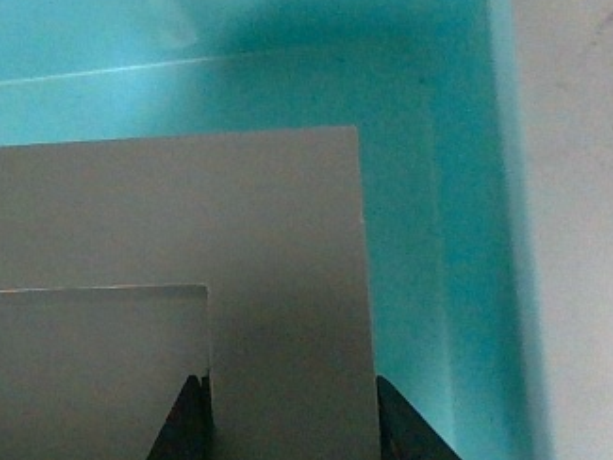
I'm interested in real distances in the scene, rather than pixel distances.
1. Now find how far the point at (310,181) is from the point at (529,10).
20.2 centimeters
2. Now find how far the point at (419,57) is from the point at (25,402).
19.9 centimeters
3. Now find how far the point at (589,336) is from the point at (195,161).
18.6 centimeters
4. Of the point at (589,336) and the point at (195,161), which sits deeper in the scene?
the point at (589,336)
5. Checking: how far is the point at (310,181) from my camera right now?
9.4 centimeters
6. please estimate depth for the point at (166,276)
9.0 centimeters
